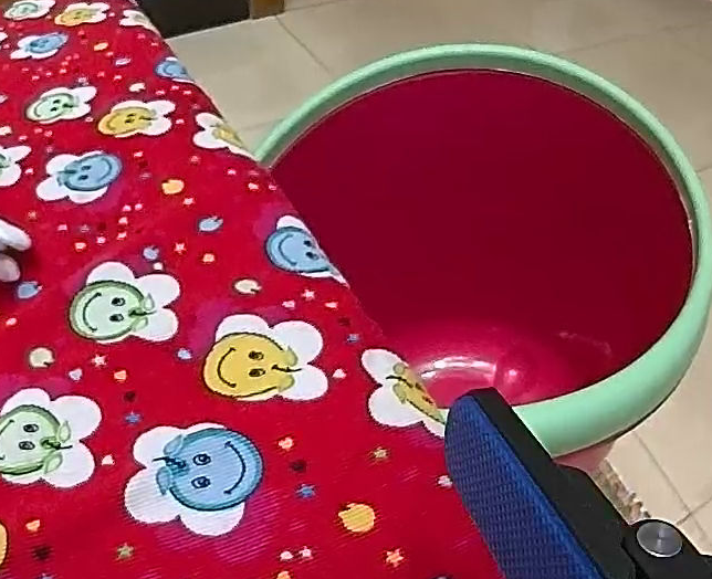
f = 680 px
- What's the as-the-crow-flies distance from the spot at (365,276) to the spot at (421,286), in meters? Format: JSON
- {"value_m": 0.048}
- Depth of the spot at (28,410) from the viewer, in meters? Format: JSON
- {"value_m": 0.190}
- Which one is deeper in the image, the spot at (495,244) or the spot at (338,550)? Format: JSON
- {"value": "spot at (495,244)"}
- What's the z-distance of the spot at (310,178) from the camera, in meters? Format: JSON
- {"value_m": 0.384}
- which one is more distant the spot at (435,424) or the spot at (365,276)
Format: JSON
- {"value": "spot at (365,276)"}
- Could you estimate how far the spot at (421,286) is from the camera, in meters? Format: JSON
- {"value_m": 0.487}
